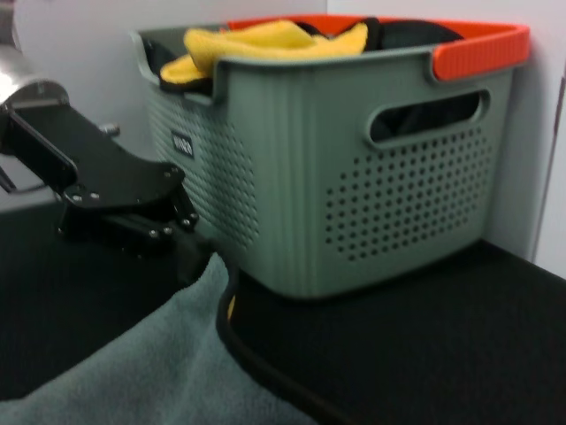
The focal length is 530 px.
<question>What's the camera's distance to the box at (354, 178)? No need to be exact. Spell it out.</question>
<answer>Thirty-eight centimetres.</answer>
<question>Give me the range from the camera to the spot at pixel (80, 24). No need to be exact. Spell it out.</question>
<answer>Sixty centimetres.</answer>
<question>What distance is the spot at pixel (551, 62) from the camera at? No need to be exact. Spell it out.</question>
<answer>Forty-one centimetres.</answer>
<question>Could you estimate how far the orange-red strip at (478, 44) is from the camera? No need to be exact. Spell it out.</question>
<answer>Thirty-seven centimetres.</answer>
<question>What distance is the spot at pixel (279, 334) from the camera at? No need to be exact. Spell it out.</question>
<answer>Thirty-nine centimetres.</answer>
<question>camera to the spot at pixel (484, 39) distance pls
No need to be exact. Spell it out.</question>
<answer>Thirty-seven centimetres.</answer>
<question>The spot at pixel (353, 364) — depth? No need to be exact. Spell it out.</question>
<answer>Thirty-six centimetres.</answer>
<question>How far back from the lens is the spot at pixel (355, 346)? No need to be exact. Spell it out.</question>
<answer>Thirty-seven centimetres.</answer>
